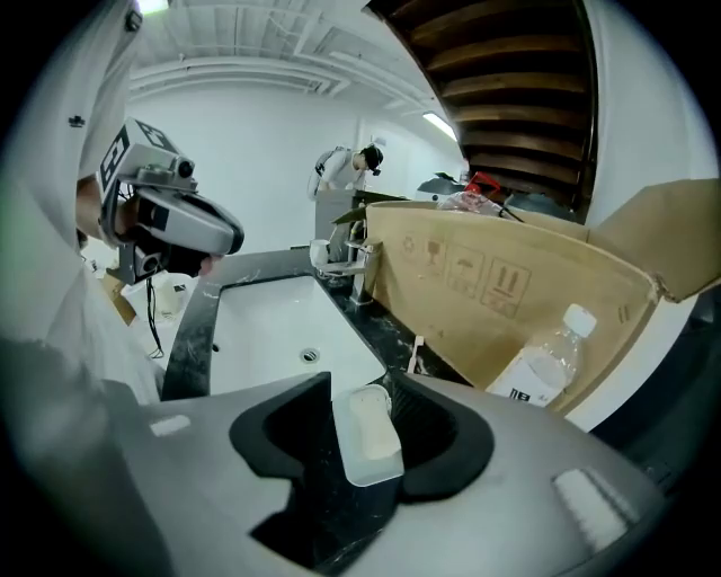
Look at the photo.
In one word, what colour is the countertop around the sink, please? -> Black
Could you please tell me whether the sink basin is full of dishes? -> No, it's empty.
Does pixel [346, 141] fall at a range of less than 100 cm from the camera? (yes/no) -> No
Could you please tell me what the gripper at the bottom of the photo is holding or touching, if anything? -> It is holding a small, pale, translucent dish with a cream-coloured bar in it.
